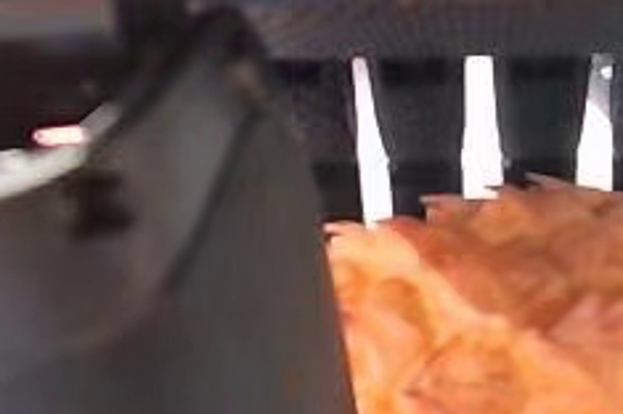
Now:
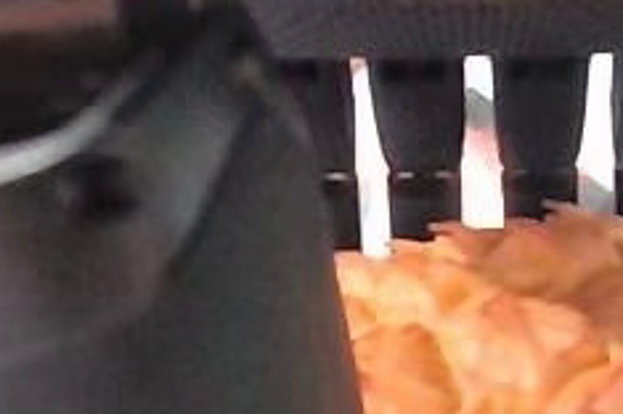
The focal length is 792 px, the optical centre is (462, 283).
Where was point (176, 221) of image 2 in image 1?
on the gripper
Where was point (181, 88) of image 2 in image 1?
on the gripper
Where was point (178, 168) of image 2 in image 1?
on the gripper
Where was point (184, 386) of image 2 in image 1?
on the gripper
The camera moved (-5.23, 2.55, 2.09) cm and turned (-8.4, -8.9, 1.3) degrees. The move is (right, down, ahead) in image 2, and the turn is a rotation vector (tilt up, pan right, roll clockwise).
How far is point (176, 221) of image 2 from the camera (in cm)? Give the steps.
In image 1: it moves with the camera, so can't triangulate
Depth ≈ 4.6 cm
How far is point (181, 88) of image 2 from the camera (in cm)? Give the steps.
In image 1: it moves with the camera, so can't triangulate
Depth ≈ 4.7 cm
